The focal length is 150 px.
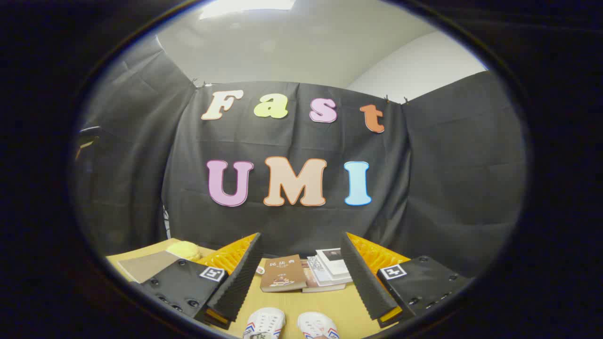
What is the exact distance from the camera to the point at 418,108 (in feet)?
2.940

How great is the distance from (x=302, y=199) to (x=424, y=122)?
112.6cm

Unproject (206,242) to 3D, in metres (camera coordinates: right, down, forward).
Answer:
(-0.648, 0.506, 0.772)

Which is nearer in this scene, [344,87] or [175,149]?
[175,149]

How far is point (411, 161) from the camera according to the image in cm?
99.5

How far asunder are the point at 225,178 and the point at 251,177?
0.177 m

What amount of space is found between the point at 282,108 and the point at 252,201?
0.769 metres

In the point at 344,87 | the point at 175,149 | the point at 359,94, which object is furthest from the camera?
the point at 344,87

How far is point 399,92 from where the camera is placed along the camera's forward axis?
114.4 cm

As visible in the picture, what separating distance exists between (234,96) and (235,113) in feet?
0.713

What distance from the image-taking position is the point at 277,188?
913 mm

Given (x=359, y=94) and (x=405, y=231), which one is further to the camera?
(x=359, y=94)

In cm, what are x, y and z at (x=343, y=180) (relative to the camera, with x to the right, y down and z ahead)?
(24.4, 3.7, 96.1)

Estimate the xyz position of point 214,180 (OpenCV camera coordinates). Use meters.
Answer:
(-0.584, 0.037, 0.877)

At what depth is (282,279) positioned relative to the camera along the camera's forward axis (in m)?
0.433

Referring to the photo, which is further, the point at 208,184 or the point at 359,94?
the point at 359,94

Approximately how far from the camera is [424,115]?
2.782 feet

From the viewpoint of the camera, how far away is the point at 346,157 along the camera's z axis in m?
0.989

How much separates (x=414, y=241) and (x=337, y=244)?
1.813ft

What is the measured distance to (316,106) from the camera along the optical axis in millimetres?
1037

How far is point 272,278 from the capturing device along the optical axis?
1.444 feet

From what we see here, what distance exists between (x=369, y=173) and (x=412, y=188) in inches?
15.12

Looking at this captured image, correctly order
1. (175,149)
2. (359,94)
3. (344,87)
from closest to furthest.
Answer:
(175,149) < (359,94) < (344,87)
